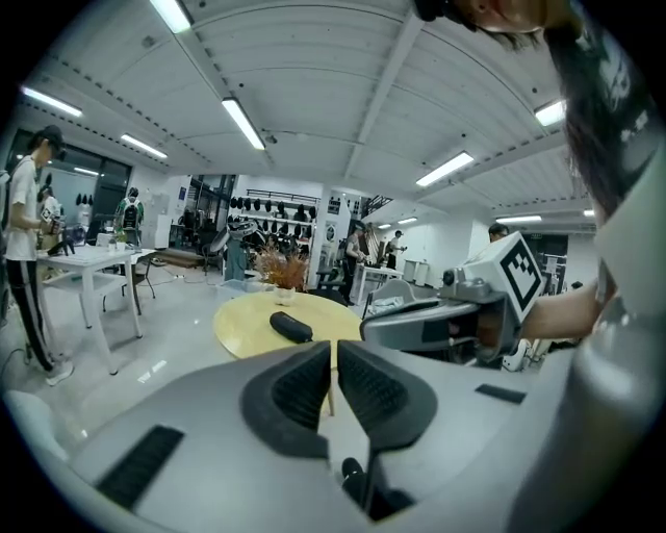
<question>Which lies at the greater depth: the spot at pixel [209, 271] or the spot at pixel [416, 208]?</question>
<answer>The spot at pixel [416, 208] lies farther out.</answer>
<question>Check: the spot at pixel [465, 283] nearer than 0.18 ft to camera? Return a boolean.</question>
<answer>False</answer>
<question>Which is nearer to the camera, would you say: the spot at pixel [361, 294] or the spot at pixel [291, 322]?</question>
<answer>The spot at pixel [291, 322] is nearer.</answer>
<question>closest to cam between the spot at pixel [339, 184] and the spot at pixel [410, 177]?</question>
<answer>The spot at pixel [410, 177] is nearer the lens.</answer>
<question>How much is the distance from the spot at pixel [291, 322] to the spot at pixel [416, 208]?</question>
<answer>Somewhere around 17.3 ft.</answer>
